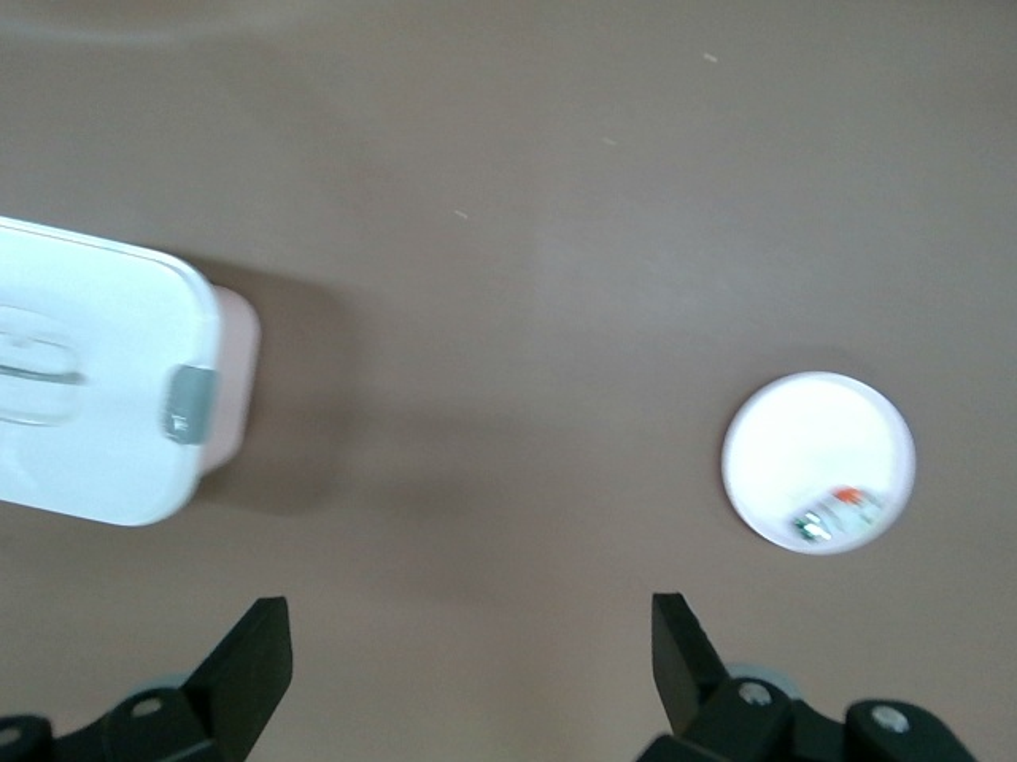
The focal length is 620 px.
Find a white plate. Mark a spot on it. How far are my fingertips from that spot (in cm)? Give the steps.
Where the fingertips would meet: pixel (471, 607), depth ≈ 16.4 cm
White plate: pixel (817, 432), depth ≈ 62.5 cm
Ahead = object depth − fingertip depth = 62.5 − 16.4 = 46.1 cm
Right of the fingertips ≈ 32.3 cm
Down from the fingertips ≈ -1.0 cm
Distance = √(ahead² + right² + down²) = √(46.1² + 32.3² + (-1.0)²) = 56.3 cm
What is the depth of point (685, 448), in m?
0.645
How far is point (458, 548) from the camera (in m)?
0.670
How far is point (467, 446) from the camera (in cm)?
66.0
